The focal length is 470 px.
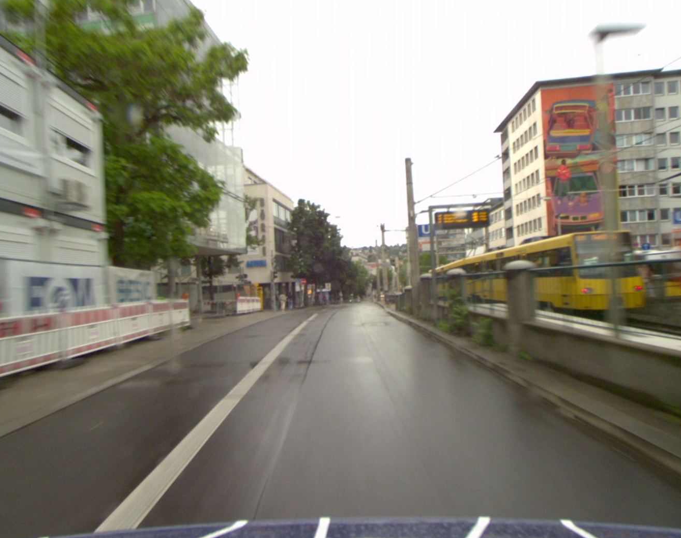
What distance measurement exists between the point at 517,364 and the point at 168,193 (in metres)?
11.3

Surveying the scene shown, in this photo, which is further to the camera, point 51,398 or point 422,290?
point 422,290

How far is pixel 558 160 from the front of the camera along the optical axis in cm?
5331

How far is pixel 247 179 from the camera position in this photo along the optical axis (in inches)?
2057

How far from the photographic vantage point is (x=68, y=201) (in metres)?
8.84

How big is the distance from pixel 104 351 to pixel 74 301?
56.8 inches

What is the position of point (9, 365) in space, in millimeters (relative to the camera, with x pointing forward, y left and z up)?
(7268, 5275, -1525)

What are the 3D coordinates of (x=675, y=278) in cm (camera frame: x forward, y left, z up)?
(448, -309, -9)

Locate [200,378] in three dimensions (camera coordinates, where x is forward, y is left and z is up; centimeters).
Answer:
(825, 252, -196)

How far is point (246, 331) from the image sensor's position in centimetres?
1662

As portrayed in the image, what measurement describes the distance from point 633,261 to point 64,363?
20.0 metres

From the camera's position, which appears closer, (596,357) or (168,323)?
(596,357)

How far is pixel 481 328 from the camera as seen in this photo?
9641 mm

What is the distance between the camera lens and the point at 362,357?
10.2m

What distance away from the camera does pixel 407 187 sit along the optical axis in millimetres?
19664

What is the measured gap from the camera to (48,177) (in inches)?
355

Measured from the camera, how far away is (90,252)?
10.5 m

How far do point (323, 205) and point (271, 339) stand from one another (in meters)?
43.1

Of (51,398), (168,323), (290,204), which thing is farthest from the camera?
(290,204)

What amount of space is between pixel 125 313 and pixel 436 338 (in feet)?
25.7

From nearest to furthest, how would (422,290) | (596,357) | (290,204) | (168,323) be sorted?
(596,357)
(168,323)
(422,290)
(290,204)

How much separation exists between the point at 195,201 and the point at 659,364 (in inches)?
522

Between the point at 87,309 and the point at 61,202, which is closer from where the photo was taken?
the point at 61,202
